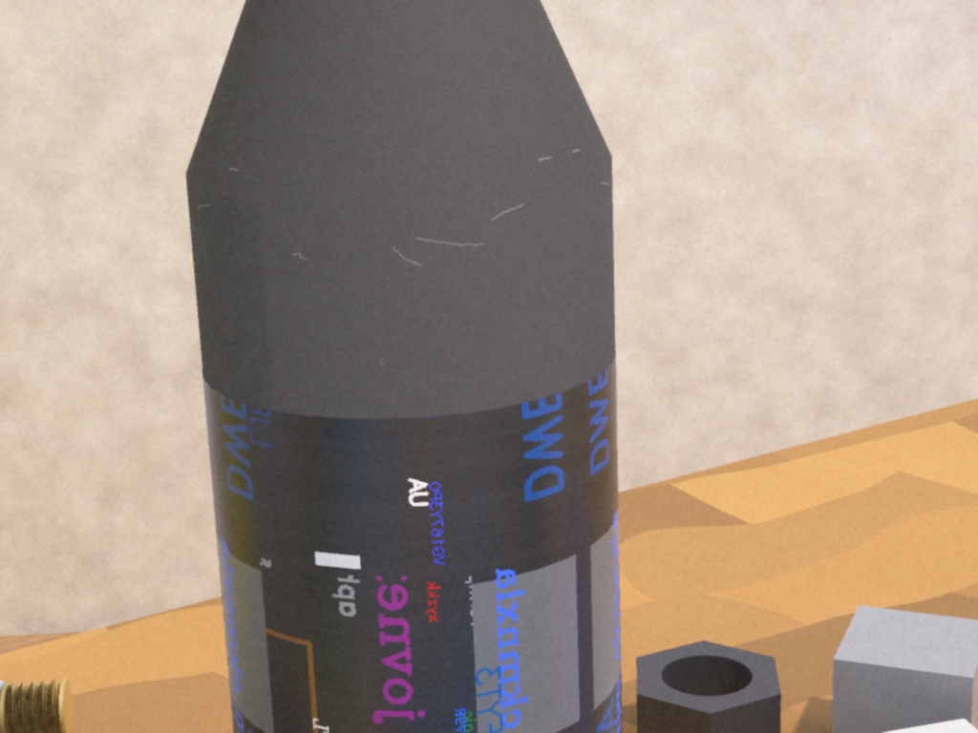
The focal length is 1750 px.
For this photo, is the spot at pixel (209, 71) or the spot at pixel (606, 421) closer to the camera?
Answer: spot at pixel (606, 421)
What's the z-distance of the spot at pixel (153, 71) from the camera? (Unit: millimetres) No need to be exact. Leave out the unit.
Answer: 2469
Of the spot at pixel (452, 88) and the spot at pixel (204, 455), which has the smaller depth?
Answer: spot at pixel (452, 88)
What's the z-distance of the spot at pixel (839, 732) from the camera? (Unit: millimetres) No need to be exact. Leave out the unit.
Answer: 457
